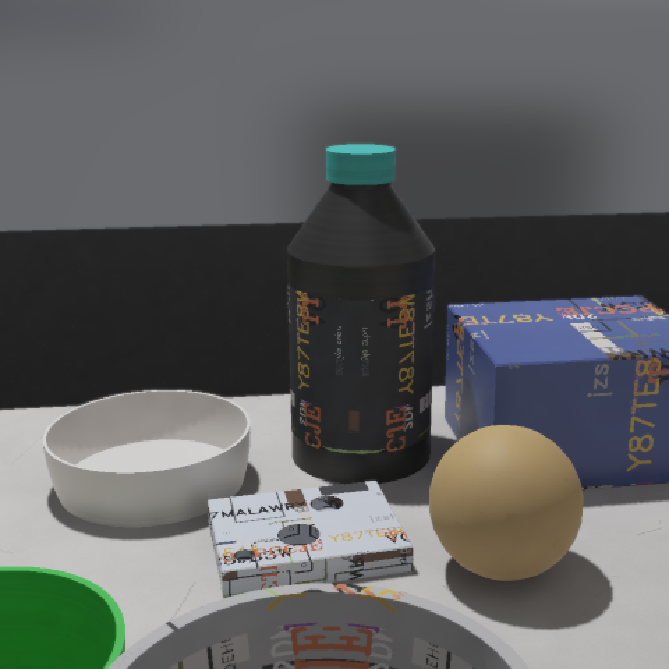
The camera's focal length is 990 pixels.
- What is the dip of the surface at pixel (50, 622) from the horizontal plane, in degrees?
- around 86 deg
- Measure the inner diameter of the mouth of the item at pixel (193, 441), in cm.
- around 8.6 cm
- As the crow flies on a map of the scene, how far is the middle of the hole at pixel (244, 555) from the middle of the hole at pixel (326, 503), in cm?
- around 4.9 cm
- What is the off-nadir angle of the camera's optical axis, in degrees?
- around 71 deg
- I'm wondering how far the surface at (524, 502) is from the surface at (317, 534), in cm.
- around 8.9 cm
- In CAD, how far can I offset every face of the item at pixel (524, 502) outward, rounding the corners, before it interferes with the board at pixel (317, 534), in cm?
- around 1.0 cm
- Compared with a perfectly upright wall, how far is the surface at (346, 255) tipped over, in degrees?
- around 35 deg
